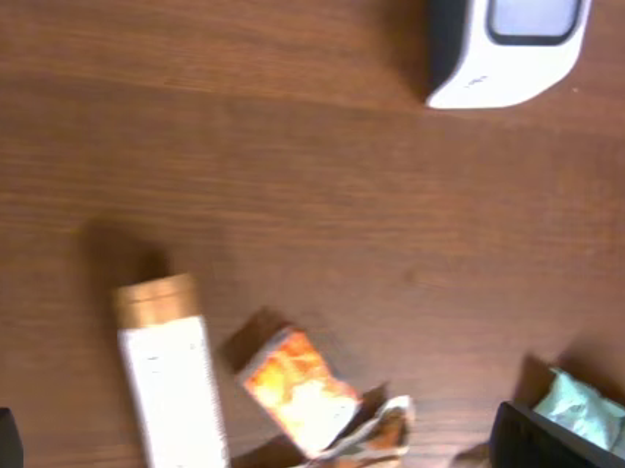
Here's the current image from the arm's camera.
Please state which is bigger in real life, the gold cap near (155, 302) or the small orange packet. The small orange packet.
Look at the small orange packet: is the gold cap near (155, 302) to its left or its right in the photo? Left.
In the image, is the gold cap near (155, 302) down or up with respect to the small orange packet? Up.
